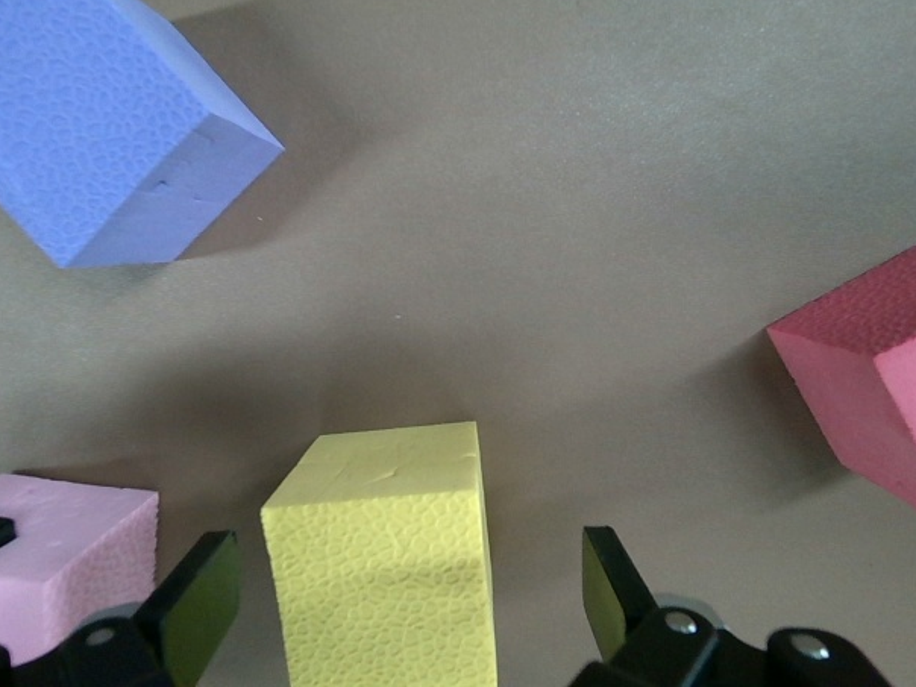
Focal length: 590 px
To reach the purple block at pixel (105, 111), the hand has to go left.
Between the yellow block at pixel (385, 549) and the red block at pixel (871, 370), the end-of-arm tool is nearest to the yellow block.
